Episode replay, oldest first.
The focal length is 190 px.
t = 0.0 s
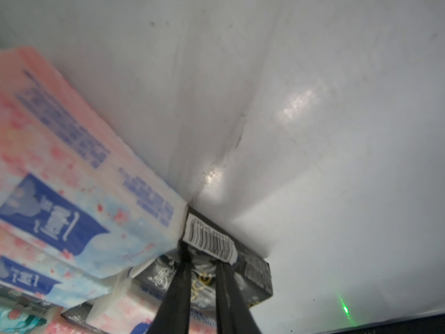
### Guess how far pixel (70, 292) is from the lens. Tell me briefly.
Pixel (70, 292) lies at roughly 89 mm from the camera.

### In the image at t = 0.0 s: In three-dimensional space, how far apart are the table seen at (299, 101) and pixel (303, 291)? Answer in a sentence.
The table seen at (299, 101) and pixel (303, 291) sit about 130 mm from each other.

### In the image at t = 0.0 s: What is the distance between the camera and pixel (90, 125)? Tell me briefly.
The depth at pixel (90, 125) is 56 mm.

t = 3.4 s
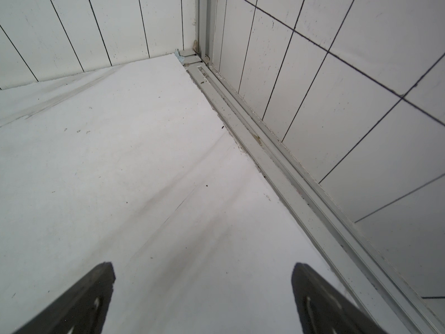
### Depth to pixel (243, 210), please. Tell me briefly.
Measured from the camera, pixel (243, 210) is 206 mm away.

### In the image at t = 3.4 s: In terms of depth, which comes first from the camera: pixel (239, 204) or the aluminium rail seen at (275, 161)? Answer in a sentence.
Between pixel (239, 204) and the aluminium rail seen at (275, 161), the one closer to the camera is pixel (239, 204).

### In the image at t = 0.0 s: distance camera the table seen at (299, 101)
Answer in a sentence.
The distance from the camera to the table seen at (299, 101) is 65 mm.

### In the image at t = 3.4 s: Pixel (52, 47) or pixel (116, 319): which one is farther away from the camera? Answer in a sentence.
Comparing pixel (52, 47) with pixel (116, 319), the object at greater depth is pixel (52, 47).

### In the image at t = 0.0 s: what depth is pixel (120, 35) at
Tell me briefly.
From the lens, pixel (120, 35) is about 53 mm away.

